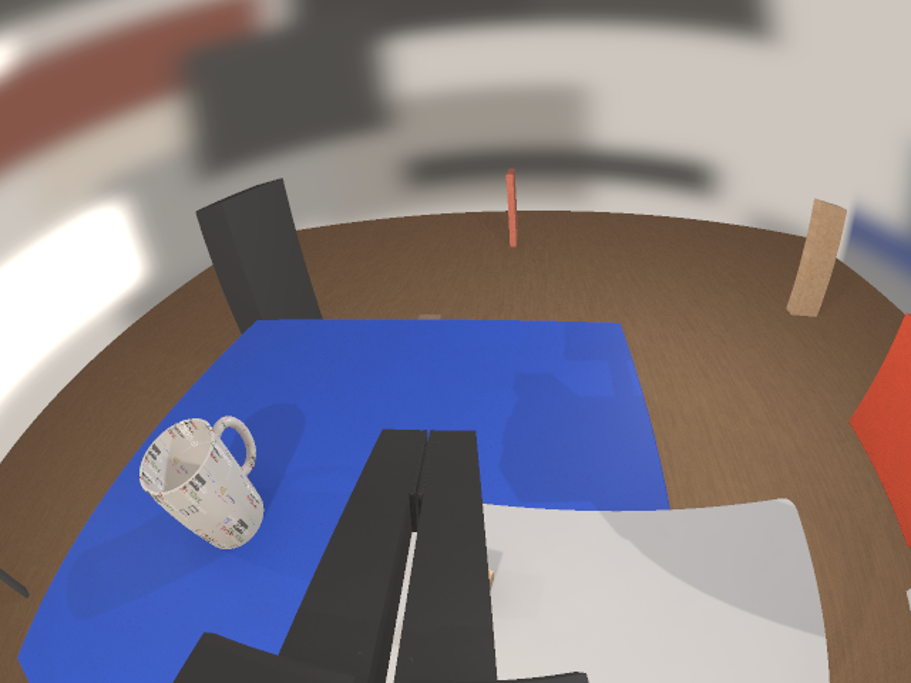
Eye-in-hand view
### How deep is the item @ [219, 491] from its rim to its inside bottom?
9 cm

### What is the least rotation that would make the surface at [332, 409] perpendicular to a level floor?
90°

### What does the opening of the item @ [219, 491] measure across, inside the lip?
8 cm

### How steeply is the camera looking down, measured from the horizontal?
34°

